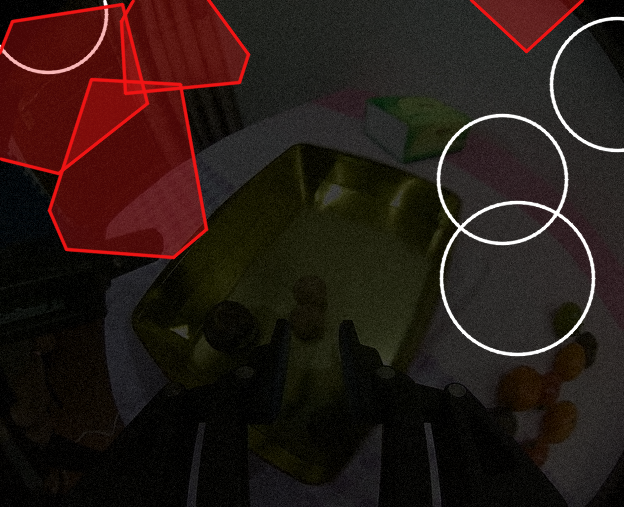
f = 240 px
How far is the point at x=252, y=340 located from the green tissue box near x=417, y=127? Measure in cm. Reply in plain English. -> Measured in 3D, the distance from the point at x=252, y=340 to the green tissue box near x=417, y=127 is 28.7 cm.
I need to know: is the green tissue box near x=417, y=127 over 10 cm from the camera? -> Yep
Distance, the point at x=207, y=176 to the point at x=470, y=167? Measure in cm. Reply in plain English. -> Between the point at x=207, y=176 and the point at x=470, y=167, the distance is 37.9 cm.
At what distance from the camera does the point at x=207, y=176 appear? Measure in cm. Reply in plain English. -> From the lens, the point at x=207, y=176 is about 30.0 cm away.
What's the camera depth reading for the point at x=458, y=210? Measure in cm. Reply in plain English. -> From where the picture was taken, the point at x=458, y=210 is about 16.5 cm away.
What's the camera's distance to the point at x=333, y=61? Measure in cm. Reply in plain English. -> In this image, the depth of the point at x=333, y=61 is roughly 43.3 cm.
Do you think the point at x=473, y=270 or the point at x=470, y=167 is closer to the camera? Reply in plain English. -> In the depth comparison of the point at x=473, y=270 and the point at x=470, y=167, the closer one is the point at x=473, y=270.
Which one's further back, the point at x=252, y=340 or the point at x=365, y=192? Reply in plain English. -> Comparing how far the point at x=252, y=340 and the point at x=365, y=192 are from the camera, the farther is the point at x=365, y=192.
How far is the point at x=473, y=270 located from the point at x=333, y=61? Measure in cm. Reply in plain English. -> distance from the point at x=473, y=270 to the point at x=333, y=61 is roughly 57.1 cm
